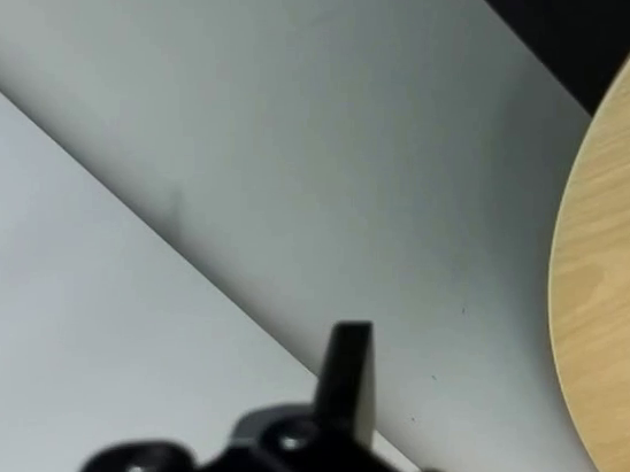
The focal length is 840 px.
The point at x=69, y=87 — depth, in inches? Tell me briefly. The depth of the point at x=69, y=87 is 25.3 inches.
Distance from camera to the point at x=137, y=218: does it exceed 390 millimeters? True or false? true
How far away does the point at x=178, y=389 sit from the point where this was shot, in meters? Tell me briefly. The camera sees the point at x=178, y=389 at a depth of 0.568 meters.
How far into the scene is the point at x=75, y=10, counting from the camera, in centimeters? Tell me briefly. The estimated depth of the point at x=75, y=10 from the camera is 69.2 centimeters.
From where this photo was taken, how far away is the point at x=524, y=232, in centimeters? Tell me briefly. The point at x=524, y=232 sits 93.1 centimeters from the camera.
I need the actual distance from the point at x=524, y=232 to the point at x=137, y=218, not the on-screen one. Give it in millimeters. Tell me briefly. The distance from the point at x=524, y=232 to the point at x=137, y=218 is 472 millimeters.
